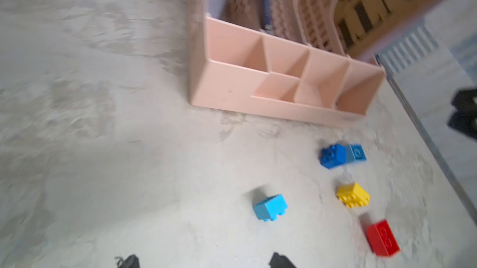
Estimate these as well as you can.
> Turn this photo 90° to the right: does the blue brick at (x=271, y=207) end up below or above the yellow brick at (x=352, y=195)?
above
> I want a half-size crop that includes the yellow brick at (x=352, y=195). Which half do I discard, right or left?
left
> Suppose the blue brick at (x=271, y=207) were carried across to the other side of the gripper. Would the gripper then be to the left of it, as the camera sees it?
no
